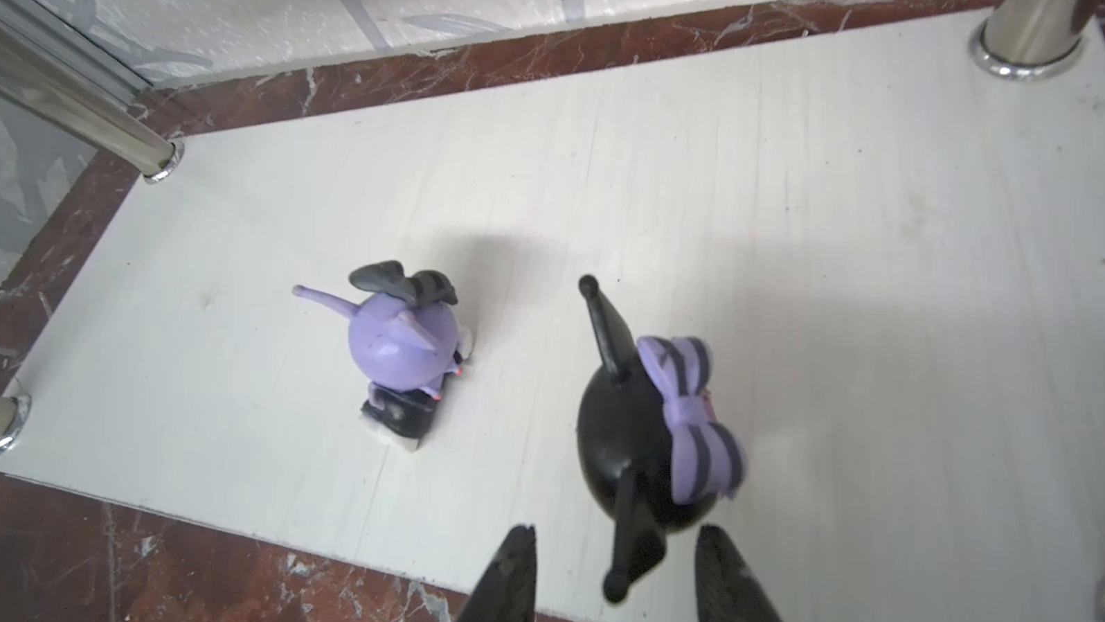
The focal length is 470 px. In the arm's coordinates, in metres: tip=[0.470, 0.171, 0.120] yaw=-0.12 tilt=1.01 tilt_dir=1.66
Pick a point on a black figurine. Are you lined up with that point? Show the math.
Black figurine: at (614, 429)
Spot straight below the gripper: (660, 551)
Error right in the picture ≈ 0.004 m
Error up in the picture ≈ 0.020 m
Picture right, in the arm's axes = (cos(yaw), sin(yaw)) = (cos(-0.12), sin(-0.12)) = (0.993, -0.120)
Picture up, in the arm's axes = (-sin(yaw), cos(yaw)) = (0.120, 0.993)
Move = error right × picture right + error up × picture up = 0.004 × (0.993, -0.120) + 0.020 × (0.120, 0.993) = (0.006, 0.019) m
Goal = tip + move = (0.470, 0.171) + (0.006, 0.019) = (0.476, 0.190) m
Distance to move = √(0.006² + 0.019²) = 0.01992 m
Lined up (within 0.02 m)? 0.01992 < 0.02, so yes
